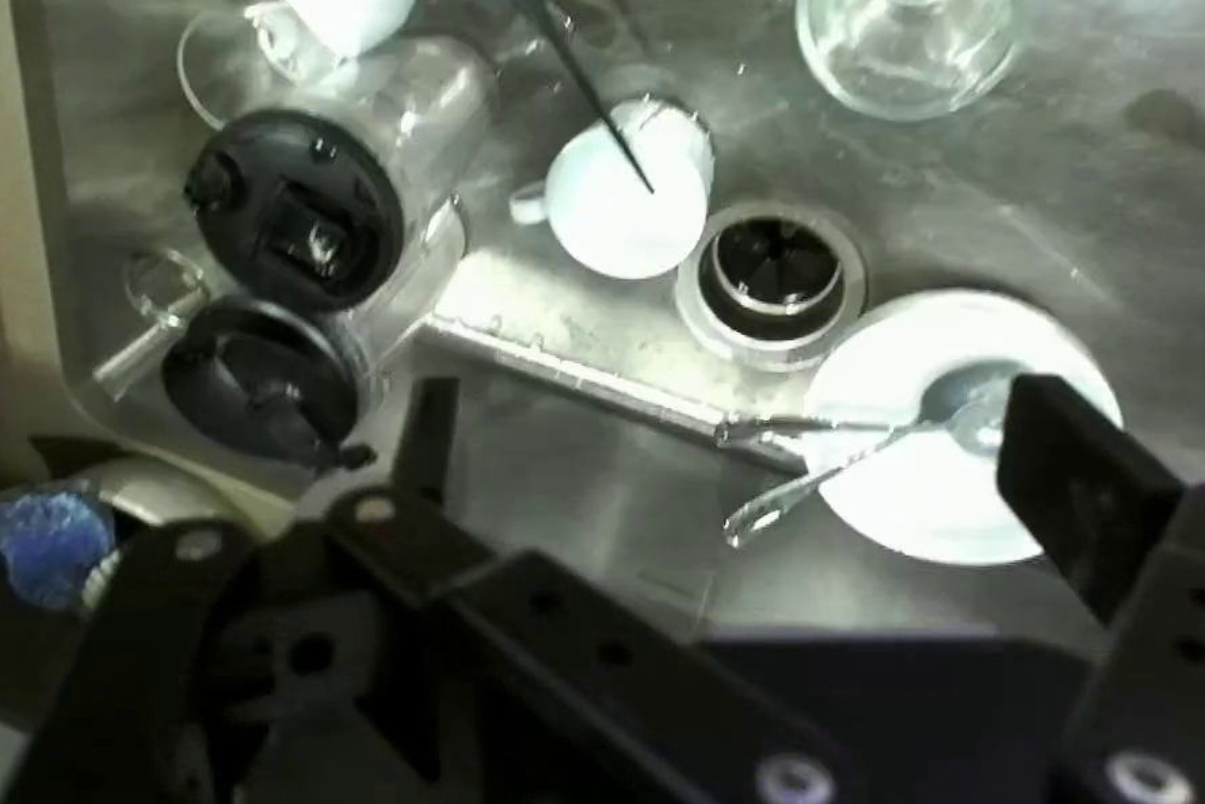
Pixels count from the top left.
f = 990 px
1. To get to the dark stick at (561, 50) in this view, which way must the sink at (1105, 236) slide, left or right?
left
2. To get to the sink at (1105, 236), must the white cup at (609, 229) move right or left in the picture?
right
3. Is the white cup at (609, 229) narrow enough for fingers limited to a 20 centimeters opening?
yes
